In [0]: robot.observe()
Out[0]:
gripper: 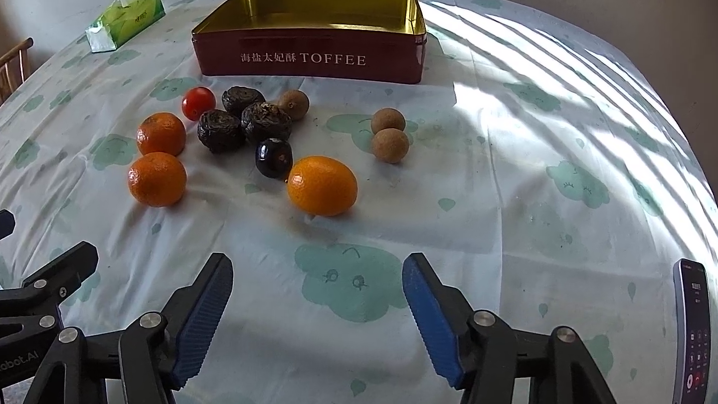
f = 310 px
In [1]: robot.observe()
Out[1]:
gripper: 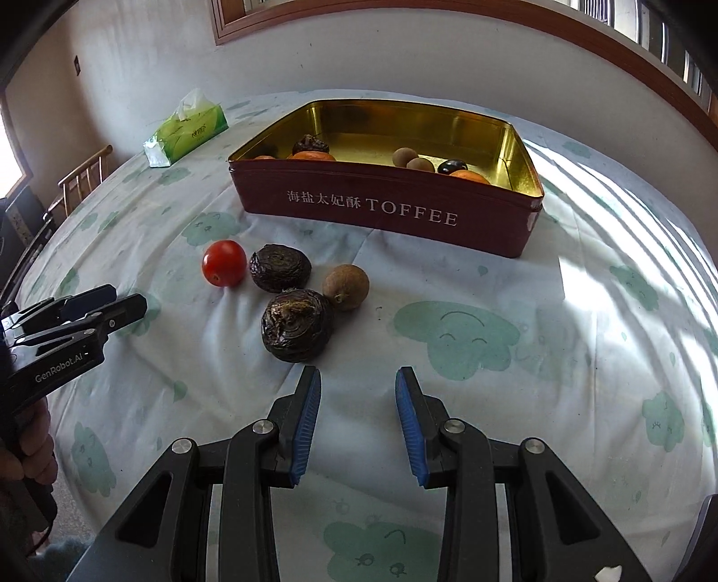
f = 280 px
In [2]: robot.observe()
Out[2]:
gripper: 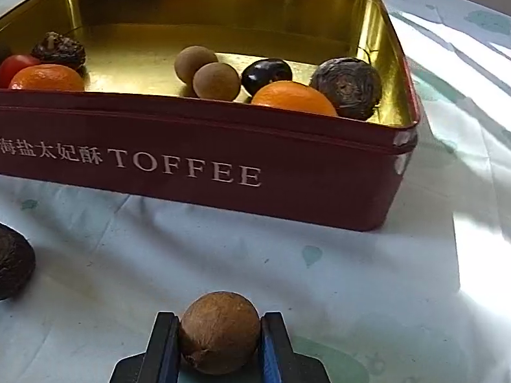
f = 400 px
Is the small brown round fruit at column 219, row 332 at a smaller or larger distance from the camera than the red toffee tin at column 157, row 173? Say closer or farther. closer
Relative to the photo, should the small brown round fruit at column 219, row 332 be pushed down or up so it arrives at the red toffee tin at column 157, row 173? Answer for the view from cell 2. up
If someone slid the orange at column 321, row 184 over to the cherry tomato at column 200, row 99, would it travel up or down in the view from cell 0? up
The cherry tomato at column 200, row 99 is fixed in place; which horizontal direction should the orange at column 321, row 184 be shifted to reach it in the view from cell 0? left
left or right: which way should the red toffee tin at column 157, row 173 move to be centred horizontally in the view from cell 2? right
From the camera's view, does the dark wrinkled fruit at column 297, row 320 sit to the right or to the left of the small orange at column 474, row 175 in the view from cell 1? left
